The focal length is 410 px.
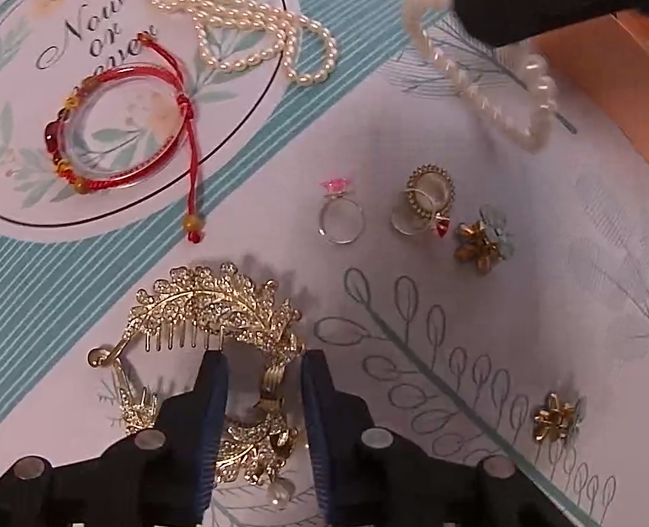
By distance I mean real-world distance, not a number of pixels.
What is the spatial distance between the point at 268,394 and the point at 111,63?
0.526 ft

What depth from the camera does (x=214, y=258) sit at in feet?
0.449

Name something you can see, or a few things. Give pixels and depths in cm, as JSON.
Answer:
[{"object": "gold comb", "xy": [210, 312], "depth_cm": 12.8}]

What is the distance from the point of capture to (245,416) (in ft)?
0.413

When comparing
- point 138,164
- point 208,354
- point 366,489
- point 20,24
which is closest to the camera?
point 366,489

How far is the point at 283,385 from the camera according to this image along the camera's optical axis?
128mm

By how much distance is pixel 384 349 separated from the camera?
134mm

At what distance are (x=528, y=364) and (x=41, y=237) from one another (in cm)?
19.6

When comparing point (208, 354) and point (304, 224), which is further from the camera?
point (304, 224)

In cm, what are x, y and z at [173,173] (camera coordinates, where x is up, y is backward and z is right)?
(3.4, -14.3, -5.6)

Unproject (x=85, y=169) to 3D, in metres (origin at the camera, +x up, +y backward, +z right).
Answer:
(0.039, -0.141, -0.096)

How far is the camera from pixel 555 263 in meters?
0.145

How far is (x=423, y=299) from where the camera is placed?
0.138 meters

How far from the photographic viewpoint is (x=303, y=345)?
0.132m

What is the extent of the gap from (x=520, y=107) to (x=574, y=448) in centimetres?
14.6

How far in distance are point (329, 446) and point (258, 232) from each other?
3.24 inches

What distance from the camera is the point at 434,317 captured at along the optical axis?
0.137 m

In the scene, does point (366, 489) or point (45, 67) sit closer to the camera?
point (366, 489)
